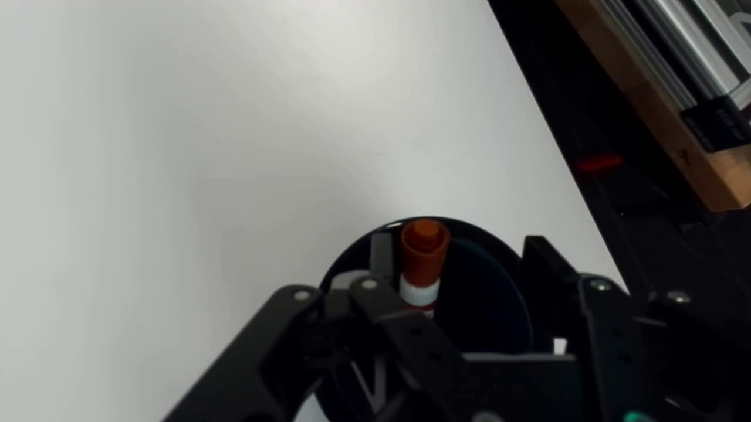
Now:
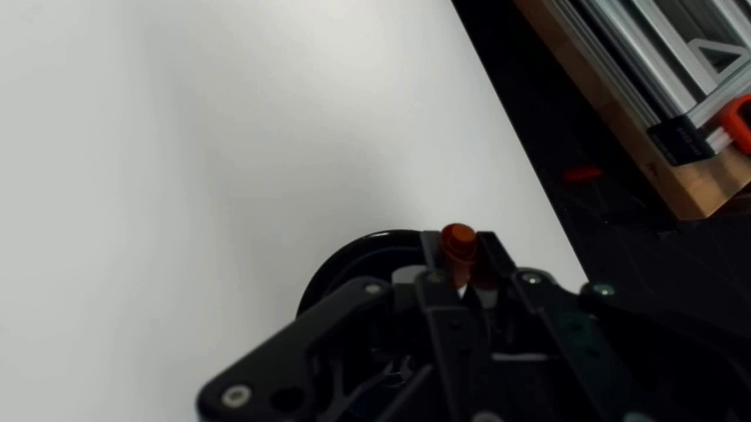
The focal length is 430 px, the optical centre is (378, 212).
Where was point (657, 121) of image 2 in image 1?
[693, 102]
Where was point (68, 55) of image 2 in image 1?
[42, 22]
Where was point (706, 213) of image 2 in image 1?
[743, 203]
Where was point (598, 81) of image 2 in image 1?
[627, 60]
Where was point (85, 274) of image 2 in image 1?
[63, 269]
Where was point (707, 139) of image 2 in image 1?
[749, 123]
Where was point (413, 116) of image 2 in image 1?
[431, 95]
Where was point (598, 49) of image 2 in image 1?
[629, 24]
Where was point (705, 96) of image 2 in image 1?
[748, 75]
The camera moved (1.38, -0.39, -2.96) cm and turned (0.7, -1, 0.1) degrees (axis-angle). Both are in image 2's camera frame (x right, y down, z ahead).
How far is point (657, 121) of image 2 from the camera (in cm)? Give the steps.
Same point in image 1: (693, 102)
Lens distortion: small
Without the rotation = (693, 102) rotated by (-0.7, 1, -0.1) degrees = (703, 106)
Shift in x = 703 - 657 = 46 px
Pixels from centre = 703 - 378 = 325 px
Depth = (focal length * move right - pixels from centre * move ahead) / shift = (430 * 1.38 - 325 * (-2.96)) / 46 = (593.4 - (-962)) / 46 = 1555.4 / 46 = 33.8 cm
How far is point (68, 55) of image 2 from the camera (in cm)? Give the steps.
Same point in image 1: (42, 22)
Lens distortion: small
Without the rotation = (42, 22) rotated by (-0.7, 1, -0.1) degrees = (55, 31)
Shift in y = 31 - 55 = -24 px
Pixels from centre = 31 - 212 = -181 px
Depth = (focal length * move down - pixels from centre * move ahead) / shift = (430 * (-0.39) - (-181) * (-2.96)) / (-24) = (-167.7 - 535.76) / (-24) = -703.46 / (-24) = 29.3 cm
